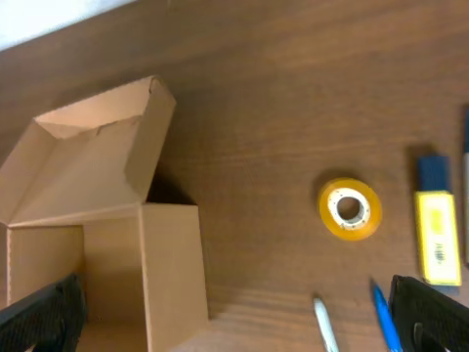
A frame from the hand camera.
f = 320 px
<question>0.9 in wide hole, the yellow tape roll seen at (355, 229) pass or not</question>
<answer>no</answer>
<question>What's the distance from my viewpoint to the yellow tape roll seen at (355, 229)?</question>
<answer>approx. 28.7 cm</answer>
